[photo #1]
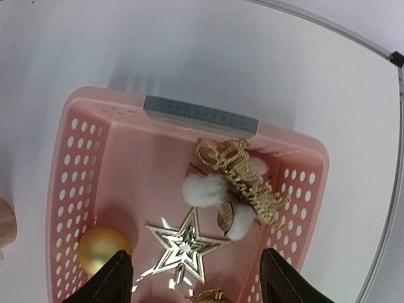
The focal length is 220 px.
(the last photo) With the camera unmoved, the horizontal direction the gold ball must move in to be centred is right.
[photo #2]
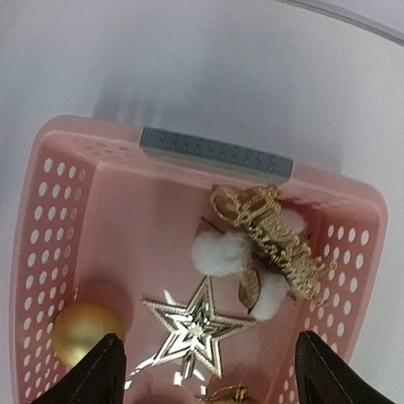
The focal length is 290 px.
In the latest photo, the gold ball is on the left.
